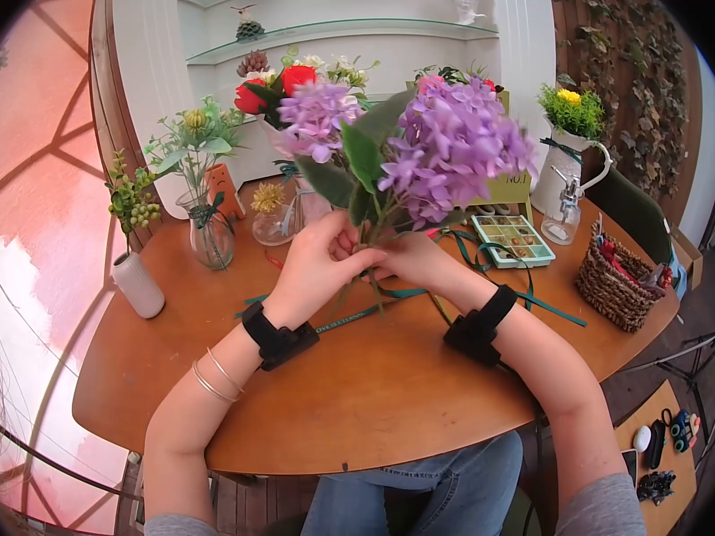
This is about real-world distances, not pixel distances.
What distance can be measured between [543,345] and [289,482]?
927mm

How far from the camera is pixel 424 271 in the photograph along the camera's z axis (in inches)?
9.66

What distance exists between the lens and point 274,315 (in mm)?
218

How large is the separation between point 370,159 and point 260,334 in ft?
0.55

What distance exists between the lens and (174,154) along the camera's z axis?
0.894ft

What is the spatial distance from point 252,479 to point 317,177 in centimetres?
100.8

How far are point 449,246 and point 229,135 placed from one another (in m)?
0.40

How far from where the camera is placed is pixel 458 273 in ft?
0.79

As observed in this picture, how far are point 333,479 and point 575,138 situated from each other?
799mm

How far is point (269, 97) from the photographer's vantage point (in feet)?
1.00

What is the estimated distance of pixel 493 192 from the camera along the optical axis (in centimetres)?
47.2

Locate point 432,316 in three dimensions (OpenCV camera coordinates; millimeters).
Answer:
(100, 64, 351)

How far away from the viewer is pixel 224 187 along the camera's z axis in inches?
20.36

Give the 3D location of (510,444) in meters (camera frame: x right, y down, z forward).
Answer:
(0.221, 0.247, 0.284)

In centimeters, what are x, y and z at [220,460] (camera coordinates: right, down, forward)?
(-14.5, 20.4, 21.1)

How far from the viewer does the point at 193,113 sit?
0.824 ft

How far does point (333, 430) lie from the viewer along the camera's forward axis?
235 mm

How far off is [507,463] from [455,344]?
0.703 ft
